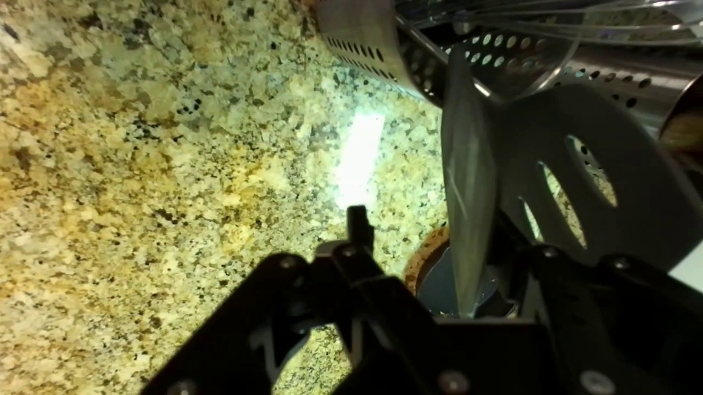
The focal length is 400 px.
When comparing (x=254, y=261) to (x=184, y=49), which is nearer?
(x=184, y=49)

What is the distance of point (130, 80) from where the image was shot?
1.081 feet

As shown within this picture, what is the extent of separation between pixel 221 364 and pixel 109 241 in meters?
0.358

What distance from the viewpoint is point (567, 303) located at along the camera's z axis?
9.4 cm

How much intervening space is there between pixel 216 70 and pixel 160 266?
201 mm

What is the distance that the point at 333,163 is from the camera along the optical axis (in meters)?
0.411

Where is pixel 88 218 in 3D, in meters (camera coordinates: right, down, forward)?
(-0.239, 0.018, 0.363)

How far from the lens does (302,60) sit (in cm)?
36.1

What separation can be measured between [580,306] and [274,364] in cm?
7.5

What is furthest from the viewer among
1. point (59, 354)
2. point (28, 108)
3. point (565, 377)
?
point (59, 354)

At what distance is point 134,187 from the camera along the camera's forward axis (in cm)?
36.4

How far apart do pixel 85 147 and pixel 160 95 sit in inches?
3.01

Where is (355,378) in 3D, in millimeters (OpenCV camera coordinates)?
(0, 36, 80)

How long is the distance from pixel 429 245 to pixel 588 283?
388 millimetres

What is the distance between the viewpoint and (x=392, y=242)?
1.553 feet

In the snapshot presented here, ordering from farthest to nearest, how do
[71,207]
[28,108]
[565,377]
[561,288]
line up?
[71,207] → [28,108] → [561,288] → [565,377]

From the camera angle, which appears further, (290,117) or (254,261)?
(254,261)

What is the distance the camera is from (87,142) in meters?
0.338

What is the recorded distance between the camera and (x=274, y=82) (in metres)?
0.362

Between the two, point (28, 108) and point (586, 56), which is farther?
point (586, 56)

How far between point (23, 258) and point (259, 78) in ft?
0.870

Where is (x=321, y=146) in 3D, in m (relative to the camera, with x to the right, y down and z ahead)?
(-0.032, -0.052, 0.400)

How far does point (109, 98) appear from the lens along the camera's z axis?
1.083 ft
